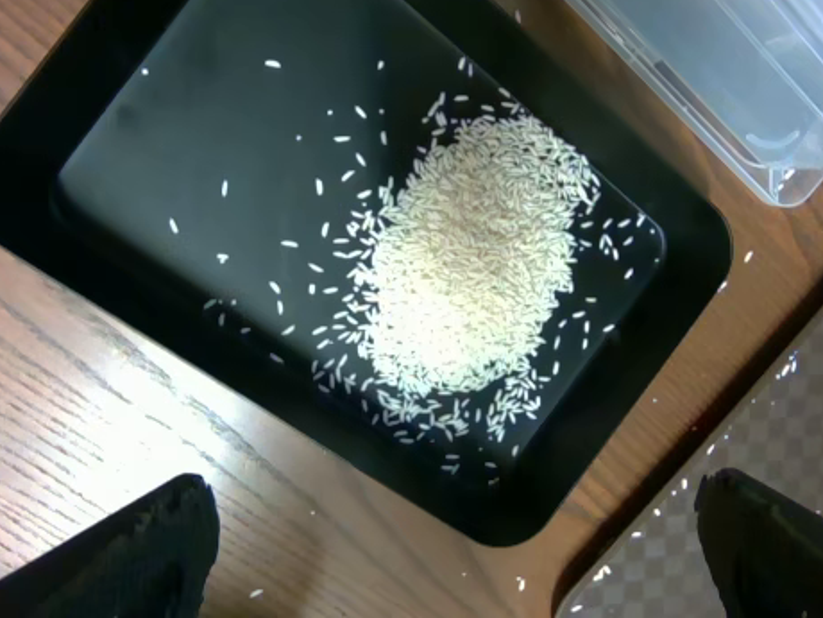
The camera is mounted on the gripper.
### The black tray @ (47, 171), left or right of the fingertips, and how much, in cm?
16.7 to the left

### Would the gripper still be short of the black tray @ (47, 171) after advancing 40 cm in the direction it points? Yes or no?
No.

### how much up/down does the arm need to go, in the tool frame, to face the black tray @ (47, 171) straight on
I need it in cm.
1.4 up

